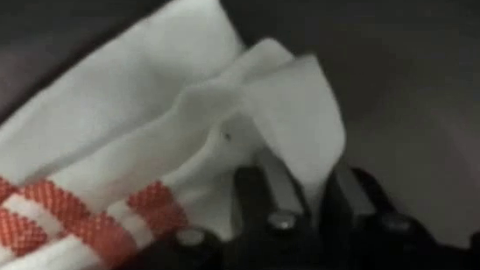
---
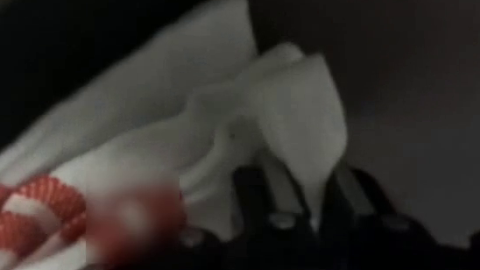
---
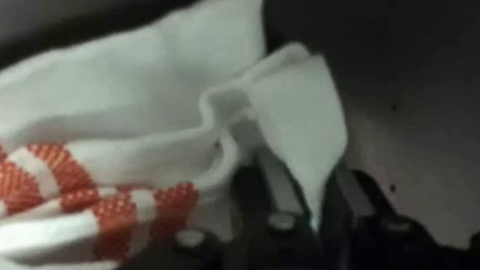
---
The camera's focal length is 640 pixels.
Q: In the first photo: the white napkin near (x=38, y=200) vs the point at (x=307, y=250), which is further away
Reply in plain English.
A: I'd go with the white napkin near (x=38, y=200).
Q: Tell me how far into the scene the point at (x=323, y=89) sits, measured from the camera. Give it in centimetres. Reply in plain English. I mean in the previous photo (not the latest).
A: It's roughly 16.0 cm from the lens.
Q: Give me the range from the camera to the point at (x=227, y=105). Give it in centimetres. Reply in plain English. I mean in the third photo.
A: Estimated at 15.8 cm.
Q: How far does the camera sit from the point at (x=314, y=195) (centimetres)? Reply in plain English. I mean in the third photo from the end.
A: Its depth is about 16.0 cm.
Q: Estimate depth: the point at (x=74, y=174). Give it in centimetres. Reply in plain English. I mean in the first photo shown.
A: Roughly 16.0 cm.
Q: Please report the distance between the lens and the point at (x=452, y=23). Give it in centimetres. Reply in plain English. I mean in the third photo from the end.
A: The depth is 16.7 cm.
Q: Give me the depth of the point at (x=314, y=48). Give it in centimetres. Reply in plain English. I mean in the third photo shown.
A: Around 16.6 cm.
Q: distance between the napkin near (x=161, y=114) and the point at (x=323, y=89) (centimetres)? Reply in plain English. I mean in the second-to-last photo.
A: It comes to 4.1 cm.
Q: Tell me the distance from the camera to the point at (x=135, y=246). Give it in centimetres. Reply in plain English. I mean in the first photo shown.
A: 16.3 cm.
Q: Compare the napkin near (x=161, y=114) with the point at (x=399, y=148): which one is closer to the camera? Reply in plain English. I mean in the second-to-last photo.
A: The napkin near (x=161, y=114), it seems.
